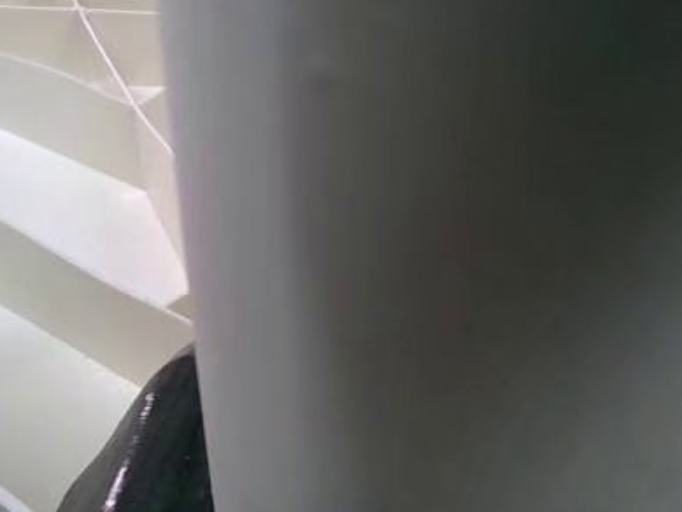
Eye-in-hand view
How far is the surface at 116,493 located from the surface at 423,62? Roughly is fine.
They're about 4 cm apart.
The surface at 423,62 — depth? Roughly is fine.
Somewhere near 4 cm.
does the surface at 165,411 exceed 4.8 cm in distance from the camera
yes
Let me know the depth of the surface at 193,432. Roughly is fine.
That's 6 cm.
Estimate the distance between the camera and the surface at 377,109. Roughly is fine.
The camera is 4 cm from the surface at 377,109.
